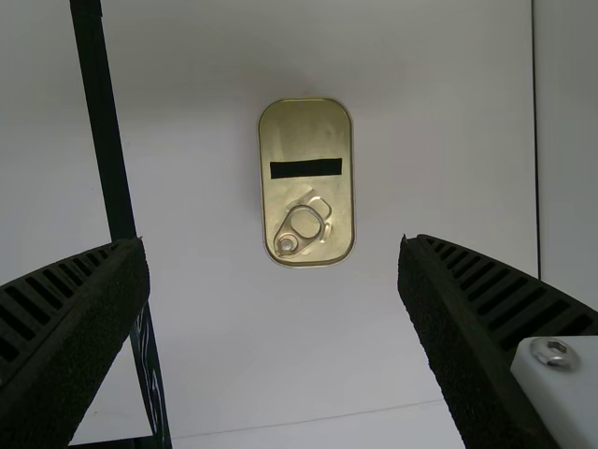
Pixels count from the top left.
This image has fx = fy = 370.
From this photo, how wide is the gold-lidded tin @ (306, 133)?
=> It measures about 5.5 centimeters.
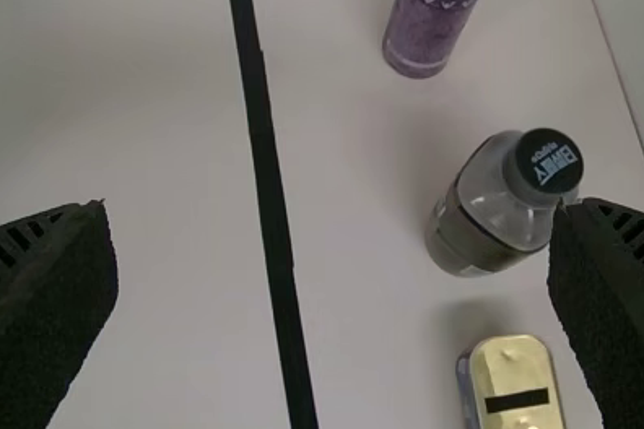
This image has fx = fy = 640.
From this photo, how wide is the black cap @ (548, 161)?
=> It measures about 3.8 centimeters.
